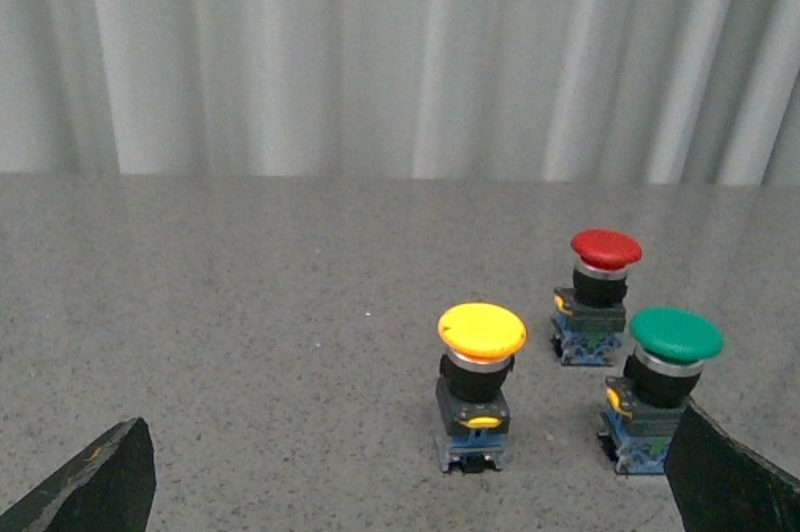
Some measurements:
**Question:** To bring the yellow cap @ (476,330) horizontally closer to the green-capped button @ (672,334), is moving it rightward in the image the wrong way?
**Answer:** no

**Question:** In standard pixel coordinates, does the red-capped button @ (605,250) have a smaller x-coordinate than the yellow cap @ (476,330)?
**Answer:** no

